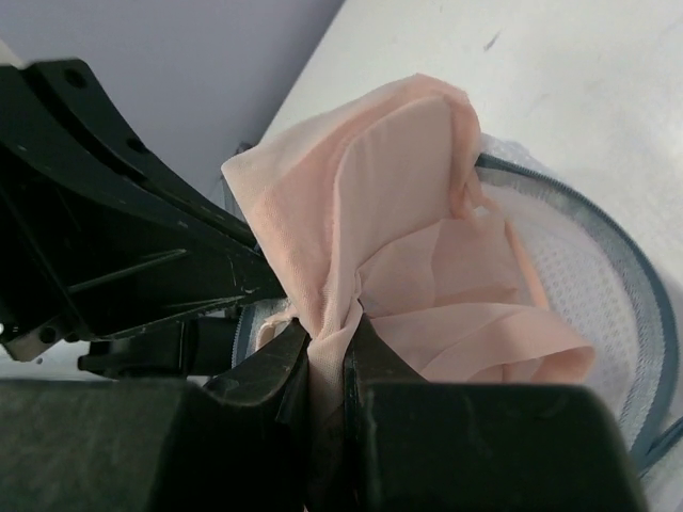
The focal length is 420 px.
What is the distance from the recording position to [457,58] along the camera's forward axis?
0.956 ft

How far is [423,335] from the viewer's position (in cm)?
14.7

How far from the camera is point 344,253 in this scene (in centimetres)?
11.4

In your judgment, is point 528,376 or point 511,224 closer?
point 528,376

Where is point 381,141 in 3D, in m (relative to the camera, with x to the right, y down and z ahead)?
(0.010, -0.036, 0.133)

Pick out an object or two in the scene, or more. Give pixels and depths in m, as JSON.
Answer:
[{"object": "bra", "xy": [406, 213], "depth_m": 0.149}]

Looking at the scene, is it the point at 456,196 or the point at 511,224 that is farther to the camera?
the point at 511,224

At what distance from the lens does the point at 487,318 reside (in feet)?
0.523

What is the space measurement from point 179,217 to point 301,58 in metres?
0.446

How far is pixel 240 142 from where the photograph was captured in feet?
1.985

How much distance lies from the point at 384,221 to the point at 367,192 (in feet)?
0.052

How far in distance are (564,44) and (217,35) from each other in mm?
393

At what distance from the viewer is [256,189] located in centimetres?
11.7

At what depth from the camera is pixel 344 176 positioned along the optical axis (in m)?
0.120

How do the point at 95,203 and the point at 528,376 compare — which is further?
the point at 528,376

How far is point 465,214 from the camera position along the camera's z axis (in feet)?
0.571

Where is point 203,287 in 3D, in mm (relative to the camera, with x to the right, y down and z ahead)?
(-53, 12, 151)
